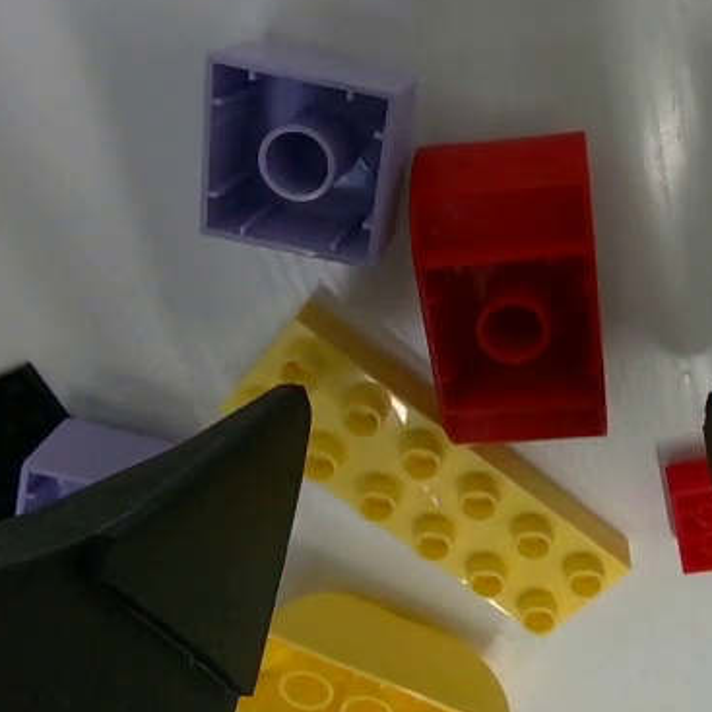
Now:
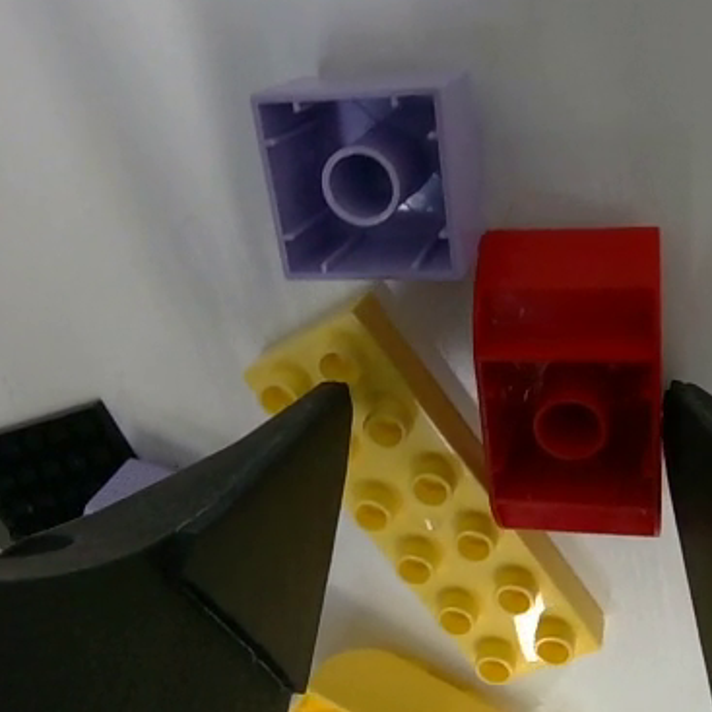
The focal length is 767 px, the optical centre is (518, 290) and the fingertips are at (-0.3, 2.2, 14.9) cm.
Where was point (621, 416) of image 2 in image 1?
[561, 314]
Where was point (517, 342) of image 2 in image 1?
[454, 249]
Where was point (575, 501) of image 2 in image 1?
[524, 407]
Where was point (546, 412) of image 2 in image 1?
[488, 317]
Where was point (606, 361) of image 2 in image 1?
[542, 259]
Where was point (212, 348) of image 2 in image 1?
[140, 304]
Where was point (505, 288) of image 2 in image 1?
[439, 198]
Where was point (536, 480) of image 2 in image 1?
[484, 389]
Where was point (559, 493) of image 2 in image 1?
[508, 400]
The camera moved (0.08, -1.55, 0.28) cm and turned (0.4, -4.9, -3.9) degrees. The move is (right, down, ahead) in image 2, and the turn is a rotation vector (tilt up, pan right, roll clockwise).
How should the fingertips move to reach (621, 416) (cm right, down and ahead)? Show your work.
In image 1: (561, 314)
Lens distortion: small
Corrected for the turn = (561, 314) rotated by (-0.4, 4.9, 3.9) degrees = (625, 325)
Disparity in y = 325 - 416 = -91 px
Pixels from centre = 325 - 290 = 35 px
Depth = (focal length * move down - pixels from centre * move ahead) / disparity = (767 * (-1.55) - 35 * 0.28) / (-91) = (-1188.85 - 9.8) / (-91) = -1198.65 / (-91) = 13.2 cm
Right of the camera = (x - centre x) * depth / focal length = (621 - 518) * 13.2 / 767 = 1.8 cm
Down from the camera = (y - centre y) * depth / focal length = (416 - 290) * 13.2 / 767 = 2.2 cm
Offset = (right, down, depth) - fingertips = (1.8, 2.2, 13.2) - (-0.3, 2.2, 14.9) = (2.1, 0.0, -1.7) cm
Between the fingers? maybe
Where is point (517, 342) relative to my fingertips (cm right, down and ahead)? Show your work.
In image 1: (454, 249)
Lens distortion: small
Corrected for the turn = (454, 249) rotated by (-0.4, 4.9, 3.9) degrees = (522, 252)
Disparity in y = 252 - 342 = -90 px
Pixels from centre = 252 - 290 = -38 px
Depth = (focal length * move down - pixels from centre * move ahead) / disparity = (767 * (-1.55) - (-38) * 0.28) / (-90) = (-1188.85 - (-10.64)) / (-90) = -1178.21 / (-90) = 13.1 cm
Right of the camera = (x - centre x) * depth / focal length = (517 - 518) * 13.1 / 767 = 0.0 cm
Down from the camera = (y - centre y) * depth / focal length = (342 - 290) * 13.1 / 767 = 0.9 cm
Offset = (right, down, depth) - fingertips = (0.0, 0.9, 13.1) - (-0.3, 2.2, 14.9) = (0.3, -1.3, -1.8) cm
Between the fingers? no
